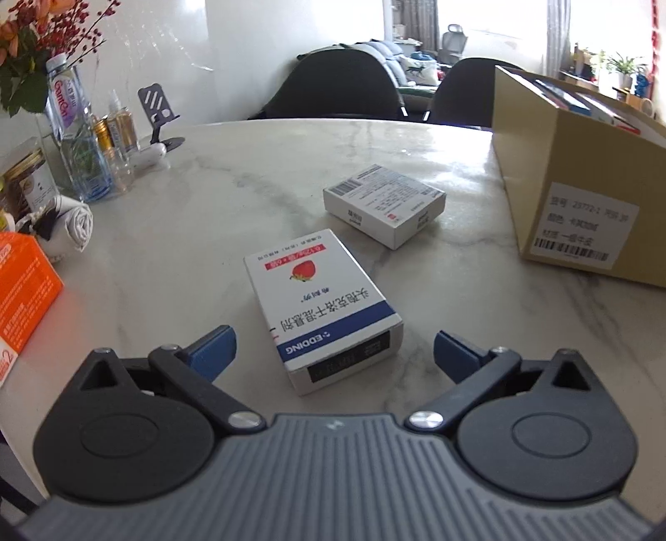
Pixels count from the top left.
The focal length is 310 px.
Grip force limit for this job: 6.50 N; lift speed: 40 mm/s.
Question: How much distance separates the camera from the surface at x=522, y=35? No need to be exact.
Answer: The estimated depth of the surface at x=522, y=35 from the camera is 2936 millimetres.

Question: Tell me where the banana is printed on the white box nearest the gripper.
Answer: The fruit printed on that box is a red strawberry, not a banana.

Question: Guess how far the surface at x=267, y=351 is from the lens. No need to be exact.
Answer: The camera sees the surface at x=267, y=351 at a depth of 170 millimetres.

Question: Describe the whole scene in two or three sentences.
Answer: Two small white boxes lie on a pale marble-patterned table in front of a dark gripper. An open tan box stands on the right, while flowers, bottles, a black stand and an orange box are on the left. Dark chairs and a bright living area are visible behind the table.

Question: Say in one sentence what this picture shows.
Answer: A gripper with two blue-tipped fingers reaches toward a small white medicine box on a marble-patterned table, with other items around it.

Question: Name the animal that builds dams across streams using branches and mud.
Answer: The beaver.

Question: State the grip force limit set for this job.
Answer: The grip force limit is 6.50 N.

Question: Need depth of the phone stand at x=160, y=112 from the camera. No need to be exact.
Answer: Looking through the camera, the phone stand at x=160, y=112 is about 440 millimetres away.

Question: The rolled cloth at x=75, y=225 or the cardboard box at x=583, y=187: which one is farther away from the camera?
Answer: Out of the rolled cloth at x=75, y=225 and the cardboard box at x=583, y=187, the one further from the camera is the rolled cloth.

